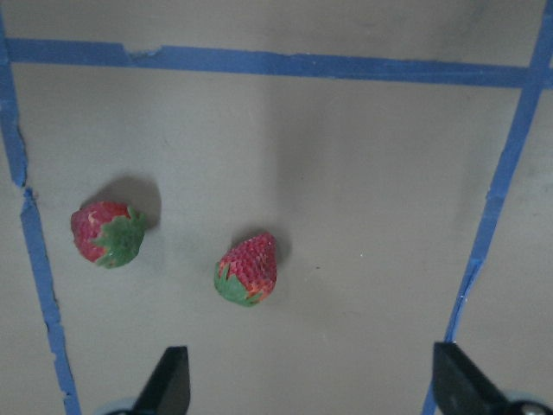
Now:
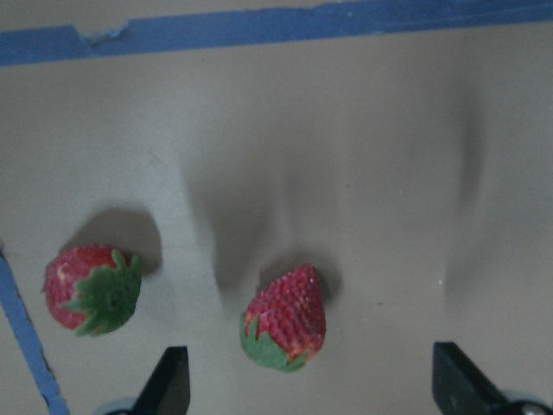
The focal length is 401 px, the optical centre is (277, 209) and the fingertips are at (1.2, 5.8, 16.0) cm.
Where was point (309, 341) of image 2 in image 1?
[264, 284]
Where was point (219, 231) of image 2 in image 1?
[205, 202]
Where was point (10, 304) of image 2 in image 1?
[33, 243]
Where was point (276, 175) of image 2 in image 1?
[252, 166]
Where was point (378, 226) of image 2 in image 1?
[321, 210]
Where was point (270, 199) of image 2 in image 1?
[246, 182]
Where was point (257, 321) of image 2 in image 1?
[228, 267]
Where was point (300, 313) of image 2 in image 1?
[259, 264]
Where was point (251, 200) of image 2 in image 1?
[232, 181]
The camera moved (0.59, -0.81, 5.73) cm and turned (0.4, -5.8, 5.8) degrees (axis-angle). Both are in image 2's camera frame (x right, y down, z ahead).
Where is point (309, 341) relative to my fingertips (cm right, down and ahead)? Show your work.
In image 1: (264, 284)
Lens distortion: small
Corrected for the turn = (264, 284) rotated by (-0.4, 5.8, -5.8) degrees = (312, 286)
Shift in y = 286 - 341 = -55 px
Pixels from centre = 286 - 209 = 77 px
Depth = (focal length * move down - pixels from centre * move ahead) / shift = (401 * (-0.81) - 77 * 5.73) / (-55) = (-324.81 - 441.21) / (-55) = -766.02 / (-55) = 13.9 cm
Right of the camera = (x - centre x) * depth / focal length = (309 - 277) * 13.9 / 401 = 1.1 cm
Down from the camera = (y - centre y) * depth / focal length = (341 - 209) * 13.9 / 401 = 4.6 cm
Offset = (right, down, depth) - fingertips = (1.1, 4.6, 13.9) - (1.2, 5.8, 16.0) = (-0.1, -1.2, -2.1) cm
Between the fingers? maybe
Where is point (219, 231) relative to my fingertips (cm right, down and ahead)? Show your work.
In image 1: (205, 202)
Lens distortion: small
Corrected for the turn = (205, 202) rotated by (-0.4, 5.8, -5.8) degrees = (246, 210)
Shift in x = 246 - 219 = 27 px
Pixels from centre = 246 - 277 = -31 px
Depth = (focal length * move right - pixels from centre * move ahead) / shift = (401 * 0.59 - (-31) * 5.73) / 27 = (236.59 - (-177.63)) / 27 = 414.22 / 27 = 15.3 cm
Right of the camera = (x - centre x) * depth / focal length = (219 - 277) * 15.3 / 401 = -2.2 cm
Down from the camera = (y - centre y) * depth / focal length = (231 - 209) * 15.3 / 401 = 0.8 cm
Offset = (right, down, depth) - fingertips = (-2.2, 0.8, 15.3) - (1.2, 5.8, 16.0) = (-3.4, -5.0, -0.7) cm
Between the fingers? no
